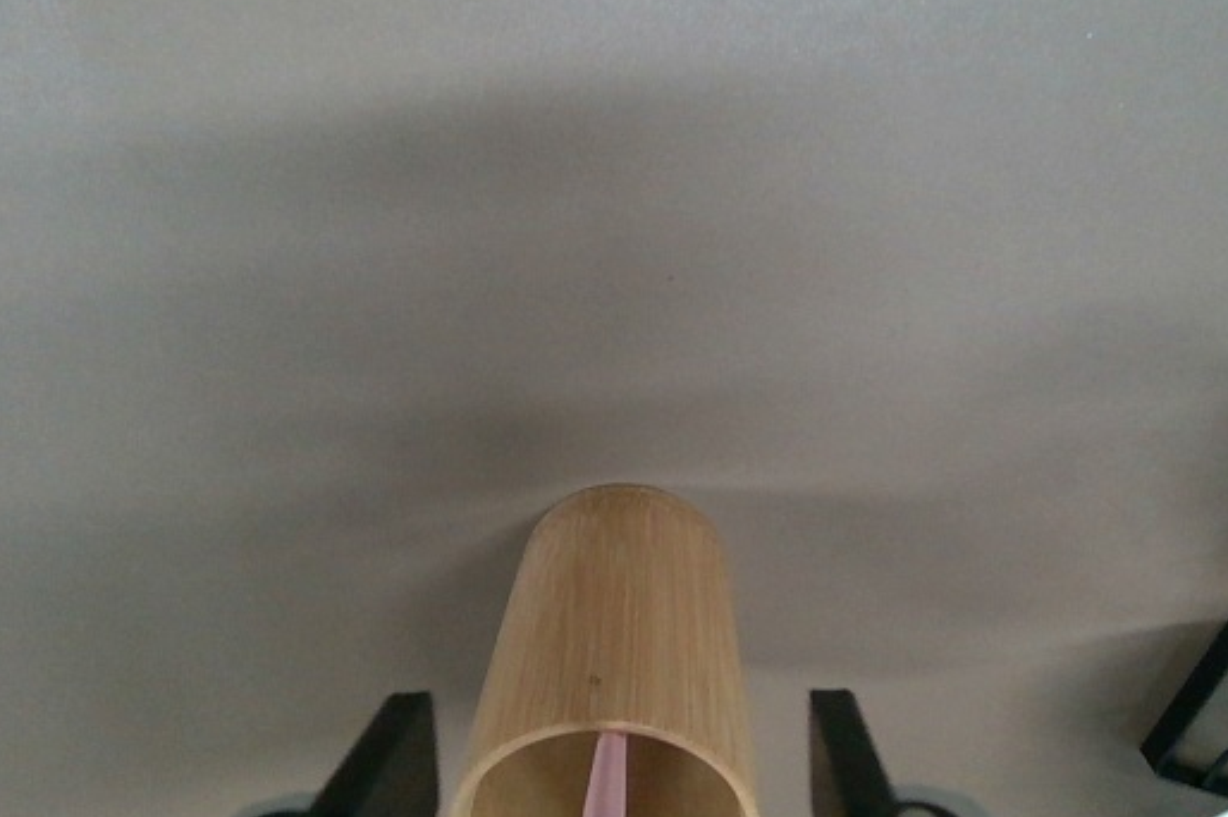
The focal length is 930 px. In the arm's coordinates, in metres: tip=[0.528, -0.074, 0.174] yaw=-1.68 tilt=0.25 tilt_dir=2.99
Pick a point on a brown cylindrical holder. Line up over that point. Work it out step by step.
Brown cylindrical holder: pixel (617, 639)
Going straight down, the gripper lands at: (652, 375)
Error right in the image ≈ -0.008 m
Error up in the image ≈ -0.044 m
Image right, in the arm's axes = (cos(yaw), sin(yaw)) = (cos(-1.68), sin(-1.68)) = (-0.109, -0.994)
Image up, in the arm's axes = (-sin(yaw), cos(yaw)) = (0.994, -0.109)
Move = error right * image right + error up * image up = -0.008 * (-0.109, -0.994) + (-0.044) * (0.994, -0.109) = (-0.043, 0.013) m
New position = tip + move = (0.528, -0.074) + (-0.043, 0.013) = (0.485, -0.061) m
Length of the move = sqrt((-0.043)^2 + 0.013^2) = 0.045 m
Lined up to begin with (within 0.02 m)? 0.045 >= 0.02, so no
